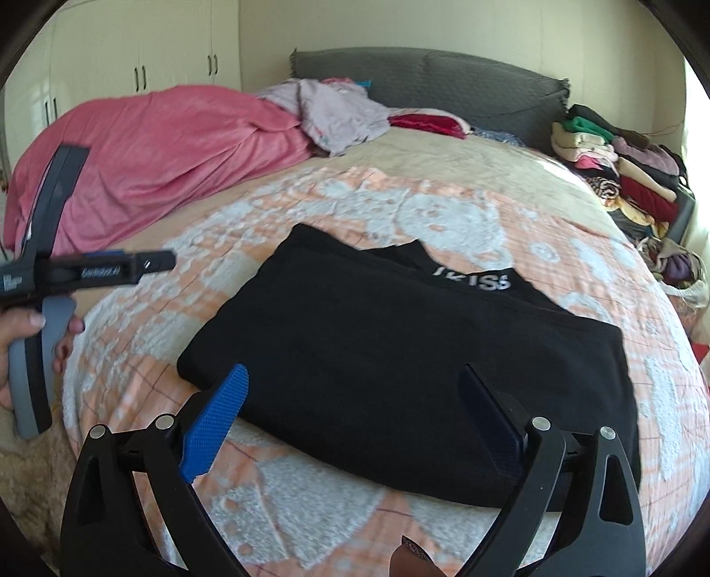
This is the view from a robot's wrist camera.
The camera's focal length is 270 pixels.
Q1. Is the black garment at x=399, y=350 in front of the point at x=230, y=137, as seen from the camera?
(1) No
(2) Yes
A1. 2

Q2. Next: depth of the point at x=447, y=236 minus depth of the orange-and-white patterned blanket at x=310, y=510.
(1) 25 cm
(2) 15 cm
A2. 1

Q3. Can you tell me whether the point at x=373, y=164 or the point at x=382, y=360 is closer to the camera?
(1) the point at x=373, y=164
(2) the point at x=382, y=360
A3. 2

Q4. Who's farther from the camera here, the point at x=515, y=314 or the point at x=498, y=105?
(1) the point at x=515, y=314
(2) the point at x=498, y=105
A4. 2

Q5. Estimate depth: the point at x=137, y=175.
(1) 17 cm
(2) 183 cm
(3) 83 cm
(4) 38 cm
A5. 4

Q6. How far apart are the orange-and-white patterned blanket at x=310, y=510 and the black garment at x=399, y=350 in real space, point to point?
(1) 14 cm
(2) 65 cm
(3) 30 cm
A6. 1

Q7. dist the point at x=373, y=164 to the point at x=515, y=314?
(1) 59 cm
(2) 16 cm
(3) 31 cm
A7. 1

